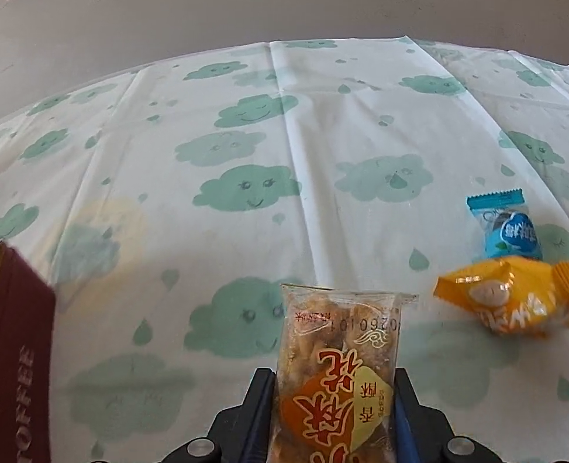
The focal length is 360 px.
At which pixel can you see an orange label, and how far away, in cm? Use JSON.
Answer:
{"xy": [334, 404], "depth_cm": 9.4}

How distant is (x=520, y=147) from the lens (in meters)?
0.25

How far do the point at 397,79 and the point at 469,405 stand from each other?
1.009 feet

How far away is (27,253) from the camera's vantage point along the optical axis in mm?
216

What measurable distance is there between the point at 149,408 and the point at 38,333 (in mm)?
80

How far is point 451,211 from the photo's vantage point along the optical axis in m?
0.20

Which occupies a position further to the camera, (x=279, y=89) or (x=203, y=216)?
(x=279, y=89)

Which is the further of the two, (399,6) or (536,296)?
(399,6)

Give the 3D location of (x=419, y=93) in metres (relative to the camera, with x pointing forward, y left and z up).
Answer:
(0.310, -0.122, 0.136)

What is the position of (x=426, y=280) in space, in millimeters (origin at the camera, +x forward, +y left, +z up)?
(174, -72, -24)

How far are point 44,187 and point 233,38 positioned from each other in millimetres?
891

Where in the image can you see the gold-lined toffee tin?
(15,357)

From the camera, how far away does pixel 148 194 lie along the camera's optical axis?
23.7 centimetres

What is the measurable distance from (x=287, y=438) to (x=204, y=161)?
0.20 metres

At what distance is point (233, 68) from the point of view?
0.37m

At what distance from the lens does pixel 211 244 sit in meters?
0.20

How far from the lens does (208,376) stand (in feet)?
0.49

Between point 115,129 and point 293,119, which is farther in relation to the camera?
point 115,129

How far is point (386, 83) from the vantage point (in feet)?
1.06
